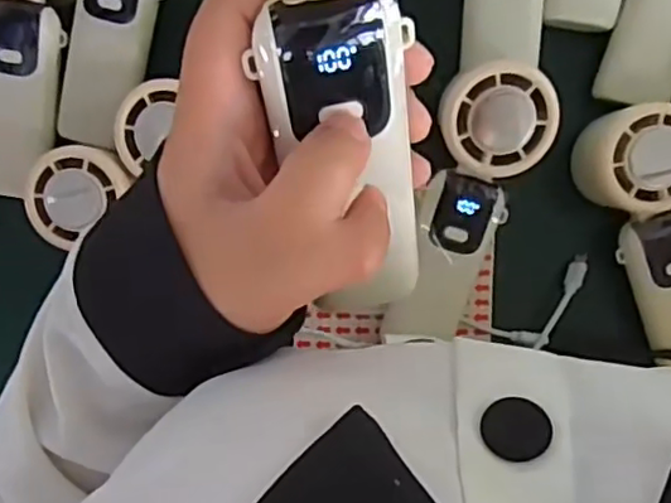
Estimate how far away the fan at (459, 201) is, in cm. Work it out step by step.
Edges: (512, 63), (440, 339)
True size ~ 15.9 cm
Apparent size = sqrt((512 - 440)**2 + (339 - 63)**2) = 285 px
Focal length ~ 740 px
Depth = focal length * true size / apparent size = 740 * 15.9 / 285 = 41.3 cm
